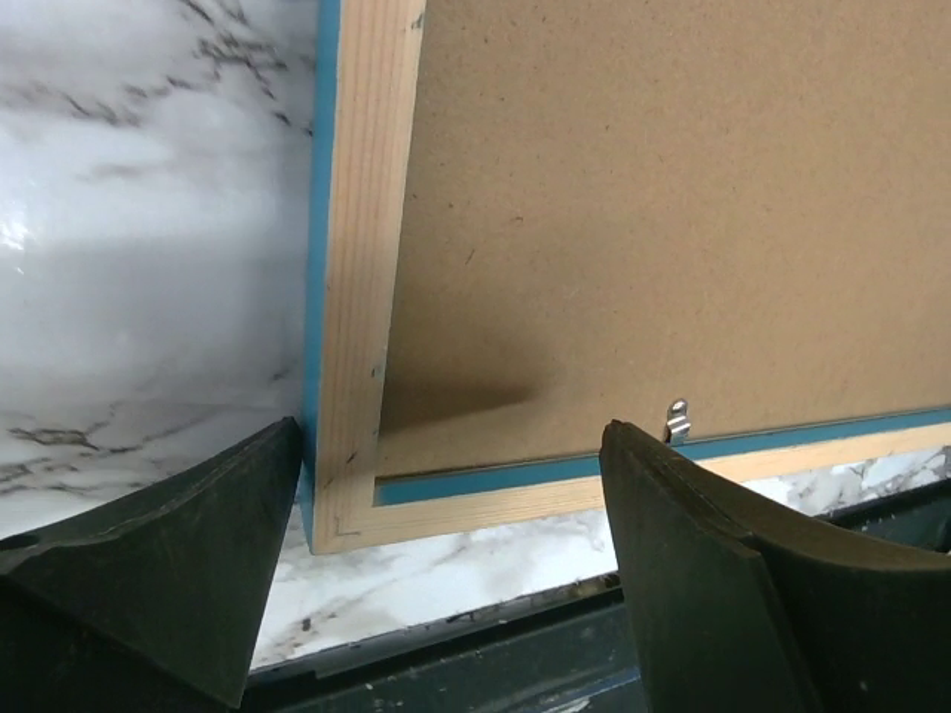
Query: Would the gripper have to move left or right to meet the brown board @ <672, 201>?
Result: right
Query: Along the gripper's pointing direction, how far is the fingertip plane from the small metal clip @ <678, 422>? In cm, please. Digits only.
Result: 2.9
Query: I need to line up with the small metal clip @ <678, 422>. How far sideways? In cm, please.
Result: 7.4 right
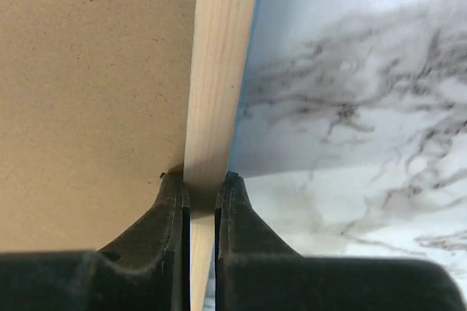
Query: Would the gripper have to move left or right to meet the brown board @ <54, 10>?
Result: left
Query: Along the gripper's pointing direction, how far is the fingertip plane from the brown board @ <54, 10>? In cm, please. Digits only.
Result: 2.5
